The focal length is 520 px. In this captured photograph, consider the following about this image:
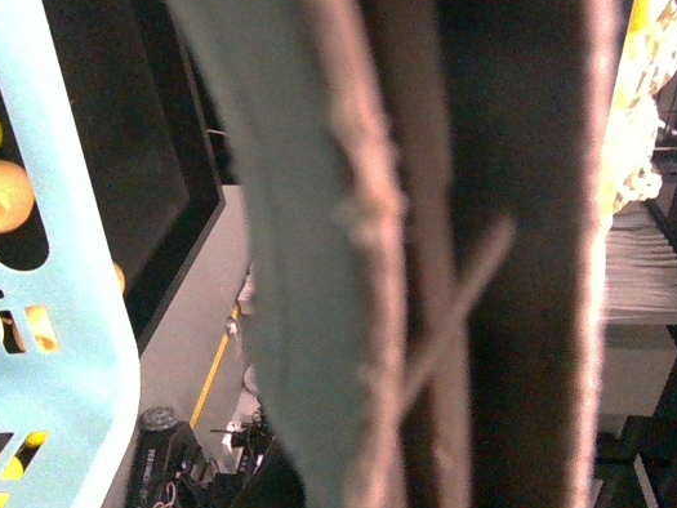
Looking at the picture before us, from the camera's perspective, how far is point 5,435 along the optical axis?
0.720 ft

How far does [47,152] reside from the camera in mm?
182

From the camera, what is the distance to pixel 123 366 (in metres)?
0.215

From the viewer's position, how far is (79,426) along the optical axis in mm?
214

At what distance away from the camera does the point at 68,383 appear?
221 mm

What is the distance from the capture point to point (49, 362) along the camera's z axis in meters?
0.224

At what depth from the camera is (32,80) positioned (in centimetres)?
17.1

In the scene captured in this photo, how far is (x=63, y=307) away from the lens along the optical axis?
208mm
